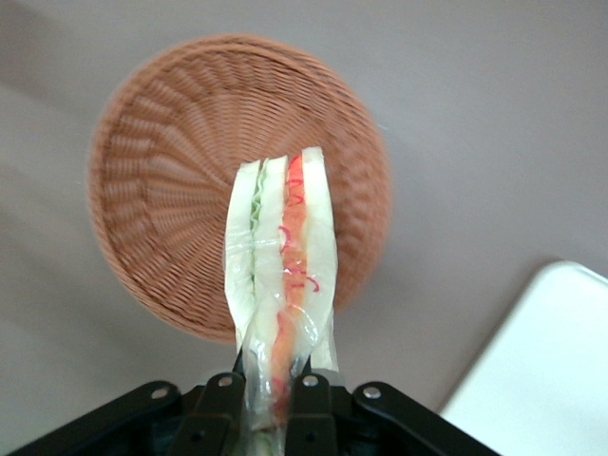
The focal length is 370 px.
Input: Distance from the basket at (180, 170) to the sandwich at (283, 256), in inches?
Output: 10.9
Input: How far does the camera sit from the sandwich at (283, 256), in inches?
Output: 6.1
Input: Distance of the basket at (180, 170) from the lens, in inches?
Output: 15.4
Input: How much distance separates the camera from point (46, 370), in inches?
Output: 18.3
